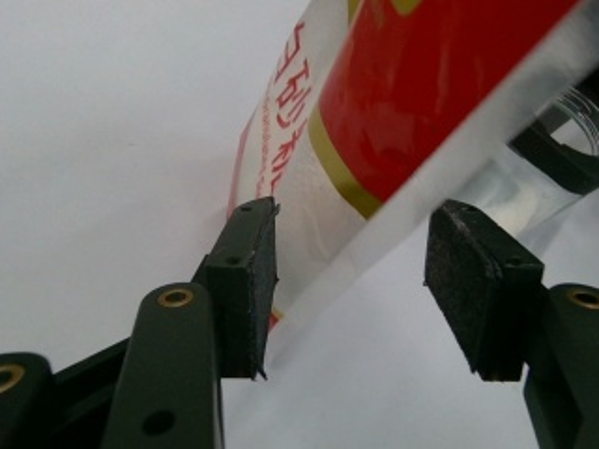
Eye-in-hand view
Find the distance between the surface at column 236, row 429 and the camera. Answer in a sentence.
It's roughly 0.181 meters from the lens.
What's the depth to the surface at column 489, row 240? Answer in a sentence.
The depth is 0.083 meters.
Tell me which of the surface at column 73, row 202 and the surface at column 152, row 34 sits nearer to the lens. Answer in a sentence.
The surface at column 73, row 202 is the nearer one.
How far is the surface at column 438, row 395 from me, looking through this camera? Answer in a sentence.
The surface at column 438, row 395 sits about 0.212 meters away.
I want to know how far the surface at column 131, row 227 is from the camera. Answer in a sentence.
I'd estimate 0.213 meters.
the depth at the surface at column 43, row 238? Tell me briefly.
Approximately 0.199 meters.
